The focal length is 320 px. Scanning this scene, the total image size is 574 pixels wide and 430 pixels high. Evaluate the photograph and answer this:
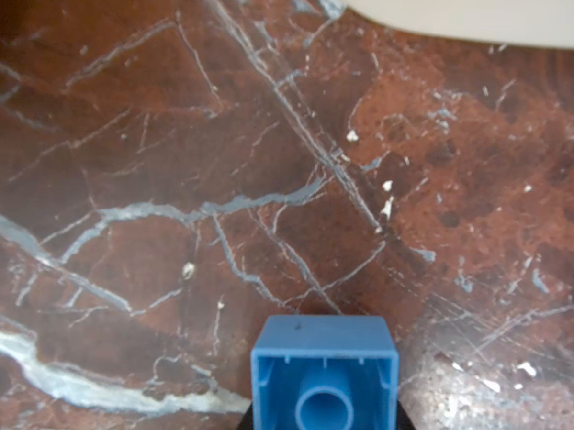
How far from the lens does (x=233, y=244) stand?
9.3 cm

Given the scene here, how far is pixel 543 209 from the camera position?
7.9 cm

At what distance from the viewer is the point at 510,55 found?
3.05 inches

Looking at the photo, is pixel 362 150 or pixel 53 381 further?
pixel 53 381

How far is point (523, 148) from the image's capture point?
0.259 ft

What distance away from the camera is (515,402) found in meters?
0.085

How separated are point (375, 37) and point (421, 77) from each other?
1.5 centimetres

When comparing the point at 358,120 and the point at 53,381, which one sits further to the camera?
the point at 53,381

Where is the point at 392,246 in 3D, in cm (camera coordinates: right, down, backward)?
(3.0, 0.8, -8.6)

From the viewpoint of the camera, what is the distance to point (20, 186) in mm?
101

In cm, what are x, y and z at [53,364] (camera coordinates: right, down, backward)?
(-7.1, 4.3, -10.5)

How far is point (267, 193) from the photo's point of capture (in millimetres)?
90

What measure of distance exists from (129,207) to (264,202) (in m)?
0.038

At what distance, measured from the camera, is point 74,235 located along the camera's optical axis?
10.0cm

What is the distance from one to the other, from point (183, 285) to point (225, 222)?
0.072 ft

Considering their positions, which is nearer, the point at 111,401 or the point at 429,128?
the point at 429,128

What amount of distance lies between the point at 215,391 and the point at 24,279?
6.4cm

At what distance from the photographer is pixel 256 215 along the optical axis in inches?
3.60

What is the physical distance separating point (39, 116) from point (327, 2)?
8.3 centimetres

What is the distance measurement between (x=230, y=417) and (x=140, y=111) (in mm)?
87

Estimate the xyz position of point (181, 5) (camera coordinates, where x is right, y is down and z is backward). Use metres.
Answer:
(-0.026, -0.050, -0.089)
